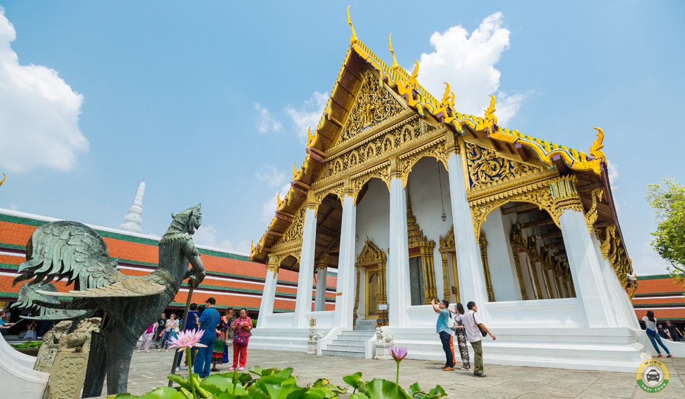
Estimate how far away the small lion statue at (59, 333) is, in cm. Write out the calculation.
Opposite edges: (43, 344), (72, 321)
True size ≈ 41.9 cm
Apparent size = √((72 − 43)² + (344 − 321)²) = 37 px
Focal length ≈ 320 px
Depth = focal length × true size ÷ apparent size = 320 × 41.9 ÷ 37 = 362.4 cm
